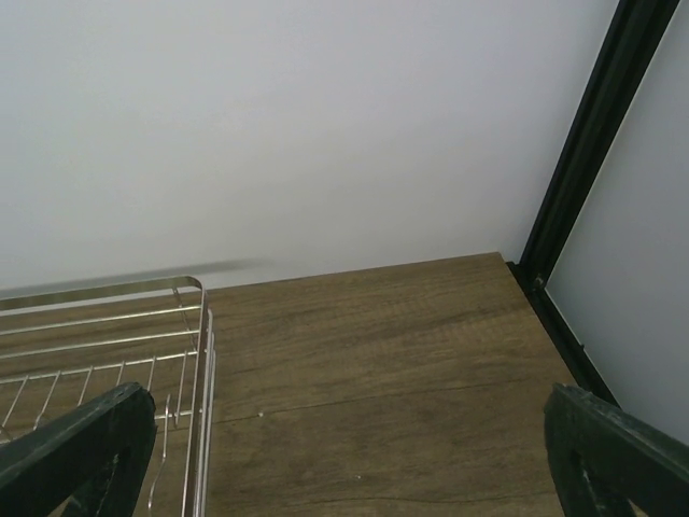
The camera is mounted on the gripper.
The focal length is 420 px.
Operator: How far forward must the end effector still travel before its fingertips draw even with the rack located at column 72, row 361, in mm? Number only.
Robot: 271
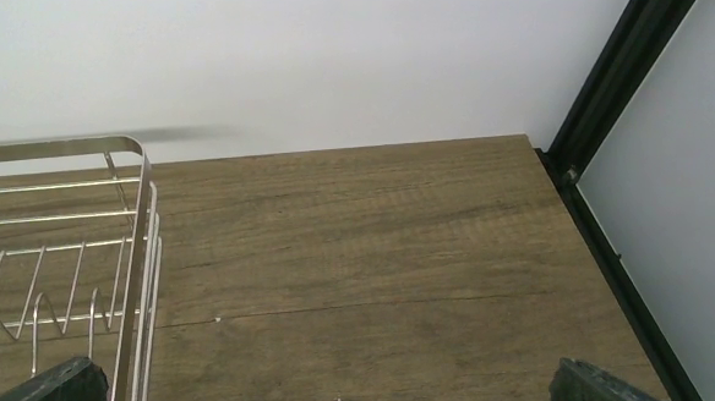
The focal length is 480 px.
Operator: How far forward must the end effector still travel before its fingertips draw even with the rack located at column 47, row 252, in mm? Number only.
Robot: 261
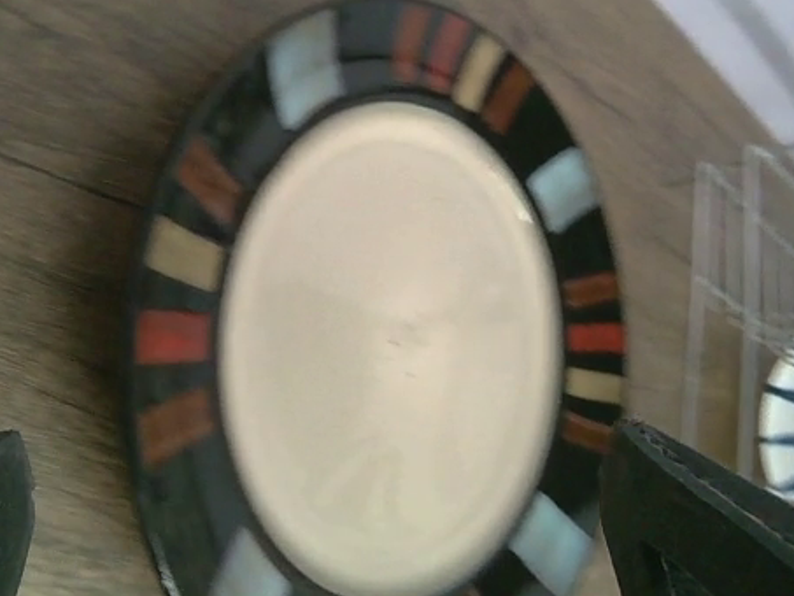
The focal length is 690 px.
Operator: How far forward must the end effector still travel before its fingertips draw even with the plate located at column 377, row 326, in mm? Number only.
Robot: 113
